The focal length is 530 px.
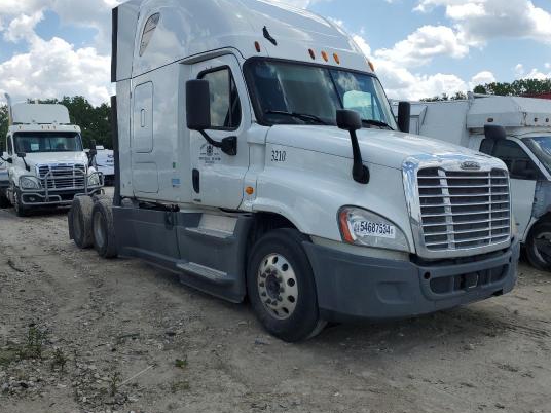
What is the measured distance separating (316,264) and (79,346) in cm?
236

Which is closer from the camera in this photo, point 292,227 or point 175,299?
point 292,227

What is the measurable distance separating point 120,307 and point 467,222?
13.1 ft

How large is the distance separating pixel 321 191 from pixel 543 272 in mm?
5154

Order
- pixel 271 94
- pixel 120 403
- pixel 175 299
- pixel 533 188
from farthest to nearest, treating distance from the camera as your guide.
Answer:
pixel 533 188, pixel 175 299, pixel 271 94, pixel 120 403

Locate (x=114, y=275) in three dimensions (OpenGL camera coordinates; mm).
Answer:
(-2369, -1023, -7925)

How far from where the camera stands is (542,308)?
6143 mm

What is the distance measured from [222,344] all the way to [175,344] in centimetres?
45

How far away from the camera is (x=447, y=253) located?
447 centimetres

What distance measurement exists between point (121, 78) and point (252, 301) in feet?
14.6

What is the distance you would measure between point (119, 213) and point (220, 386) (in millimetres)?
4667

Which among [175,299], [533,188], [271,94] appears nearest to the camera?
[271,94]

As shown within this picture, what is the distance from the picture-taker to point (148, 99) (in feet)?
23.8

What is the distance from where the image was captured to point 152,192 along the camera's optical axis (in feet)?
24.1

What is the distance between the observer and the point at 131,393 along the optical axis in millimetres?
4018

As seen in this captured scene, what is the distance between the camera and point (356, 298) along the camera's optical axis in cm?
433

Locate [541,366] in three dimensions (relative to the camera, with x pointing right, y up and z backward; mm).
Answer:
(2262, -1360, -4484)

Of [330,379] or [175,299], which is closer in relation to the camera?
[330,379]

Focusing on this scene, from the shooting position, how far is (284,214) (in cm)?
484

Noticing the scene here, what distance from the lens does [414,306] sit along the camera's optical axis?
432 cm

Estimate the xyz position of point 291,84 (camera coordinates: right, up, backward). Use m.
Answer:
(0.17, 1.28, -5.63)

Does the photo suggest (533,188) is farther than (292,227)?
Yes

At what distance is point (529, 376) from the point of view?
14.1 feet
